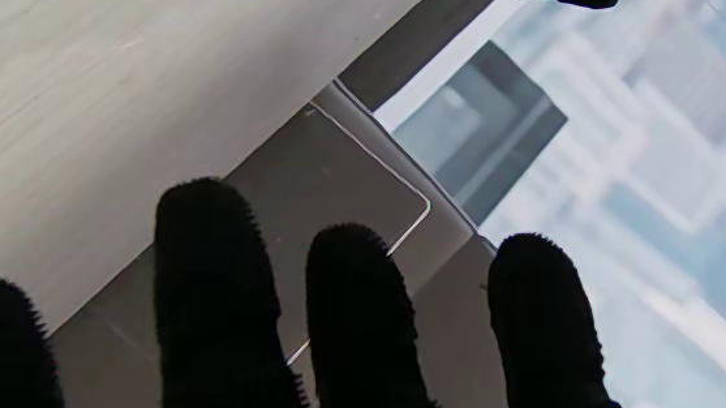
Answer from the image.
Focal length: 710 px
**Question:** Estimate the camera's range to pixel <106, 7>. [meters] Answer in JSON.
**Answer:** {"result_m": 0.292}

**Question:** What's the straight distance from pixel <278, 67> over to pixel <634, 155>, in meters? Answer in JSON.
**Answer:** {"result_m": 0.429}

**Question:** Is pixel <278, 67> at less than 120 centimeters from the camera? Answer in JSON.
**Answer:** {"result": true}

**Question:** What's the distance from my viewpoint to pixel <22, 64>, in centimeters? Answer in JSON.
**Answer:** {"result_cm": 27.7}

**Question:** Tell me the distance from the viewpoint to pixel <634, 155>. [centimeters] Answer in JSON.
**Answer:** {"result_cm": 75.6}

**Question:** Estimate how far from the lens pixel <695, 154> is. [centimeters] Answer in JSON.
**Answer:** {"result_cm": 77.2}

